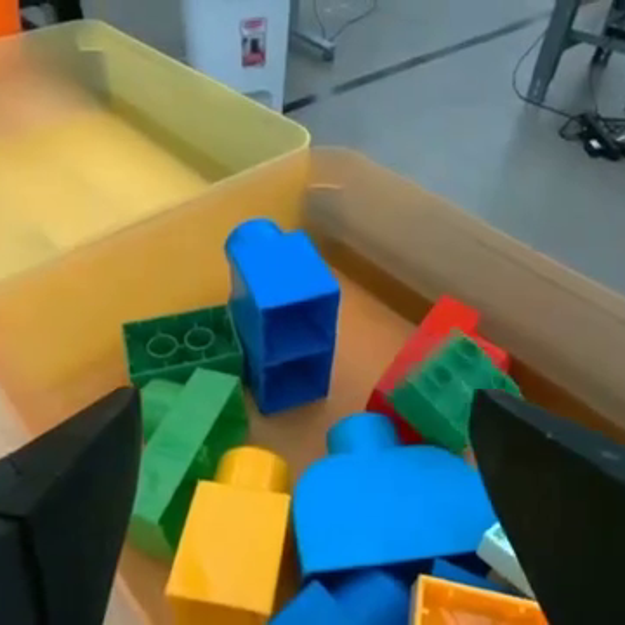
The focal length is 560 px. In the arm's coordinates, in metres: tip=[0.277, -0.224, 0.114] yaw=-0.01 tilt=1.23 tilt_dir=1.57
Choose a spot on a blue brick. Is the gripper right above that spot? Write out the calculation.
Blue brick: at (365, 599)
Spot straight below the gripper: (300, 594)
Offset right in the picture ≈ 0.019 m
Offset up in the picture ≈ -0.001 m
Picture right, in the arm's axes = (cos(yaw), sin(yaw)) = (cos(-0.01), sin(-0.01)) = (1.000, -0.010)
Picture up, in the arm's axes = (-sin(yaw), cos(yaw)) = (0.010, 1.000)
Move = offset right × picture right + offset up × picture up = 0.019 × (1.000, -0.010) + (-0.001) × (0.010, 1.000) = (0.019, -0.001) m
Goal = tip + move = (0.277, -0.224) + (0.019, -0.001) = (0.296, -0.225) m
Distance to move = √(0.019² + (-0.001)²) = 0.019 m
Lined up (within 0.02 m)? 0.019 < 0.02, so yes
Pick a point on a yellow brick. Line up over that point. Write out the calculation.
Yellow brick: at (226, 572)
Spot straight below the gripper: (300, 594)
Offset right in the picture ≈ -0.021 m
Offset up in the picture ≈ 0.007 m
Picture right, in the arm's axes = (cos(yaw), sin(yaw)) = (cos(-0.01), sin(-0.01)) = (1.000, -0.010)
Picture up, in the arm's axes = (-sin(yaw), cos(yaw)) = (0.010, 1.000)
Move = offset right × picture right + offset up × picture up = -0.021 × (1.000, -0.010) + 0.007 × (0.010, 1.000) = (-0.021, 0.007) m
Goal = tip + move = (0.277, -0.224) + (-0.021, 0.007) = (0.256, -0.217) m
Distance to move = √((-0.021)² + 0.007²) = 0.022 m
Lined up already (within 0.02 m)? 0.022 ≥ 0.02, so no
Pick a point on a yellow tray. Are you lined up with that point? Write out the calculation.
Yellow tray: at (37, 136)
Spot straight below the gripper: (300, 594)
Offset right in the picture ≈ -0.180 m
Offset up in the picture ≈ 0.333 m
Picture right, in the arm's axes = (cos(yaw), sin(yaw)) = (cos(-0.01), sin(-0.01)) = (1.000, -0.010)
Picture up, in the arm's axes = (-sin(yaw), cos(yaw)) = (0.010, 1.000)
Move = offset right × picture right + offset up × picture up = -0.180 × (1.000, -0.010) + 0.333 × (0.010, 1.000) = (-0.177, 0.335) m
Goal = tip + move = (0.277, -0.224) + (-0.177, 0.335) = (0.100, 0.111) m
Distance to move = √((-0.177)² + 0.335²) = 0.379 m
Lined up (within 0.02 m)? 0.379 ≥ 0.02, so no
